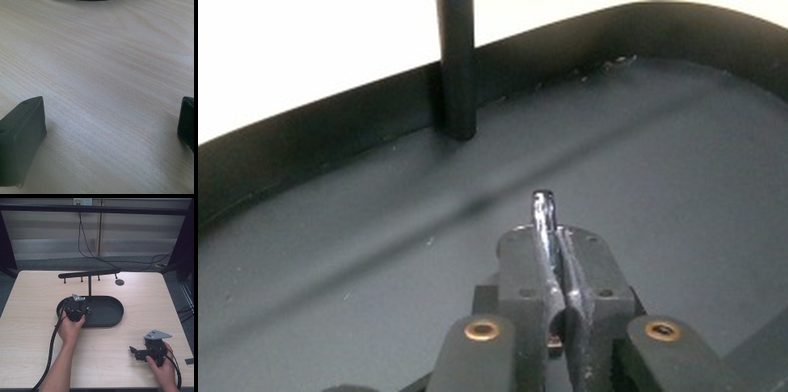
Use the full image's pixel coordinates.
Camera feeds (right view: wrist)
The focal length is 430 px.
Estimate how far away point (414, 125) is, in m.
0.173
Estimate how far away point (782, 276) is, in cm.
15.6
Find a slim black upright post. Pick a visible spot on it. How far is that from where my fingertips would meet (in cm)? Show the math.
Where the fingertips would meet: at (544, 264), depth ≈ 11.4 cm
Slim black upright post: at (455, 67), depth ≈ 14.7 cm
Forward = object depth − fingertip depth = 14.7 − 11.4 = 3.3 cm
Right of the fingertips ≈ -2.8 cm
Down from the fingertips ≈ -6.6 cm
Distance = √(forward² + right² + down²) = √(3.3² + (-2.8)² + (-6.6)²) = 7.9 cm
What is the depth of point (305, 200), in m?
0.155
